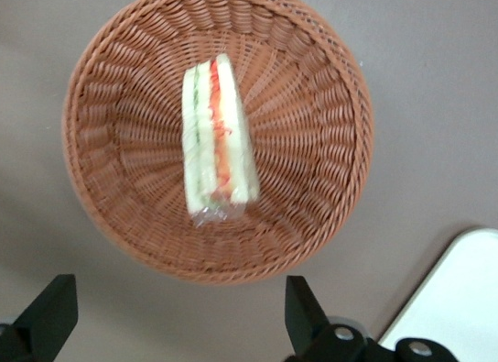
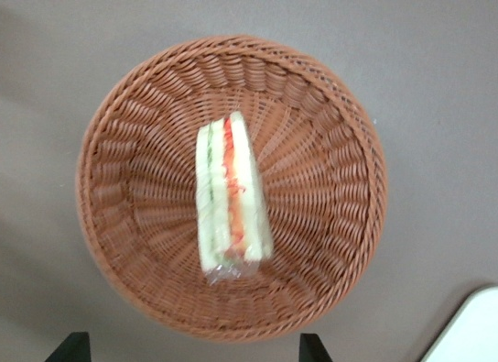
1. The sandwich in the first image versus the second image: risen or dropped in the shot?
risen
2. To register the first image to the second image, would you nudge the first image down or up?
down
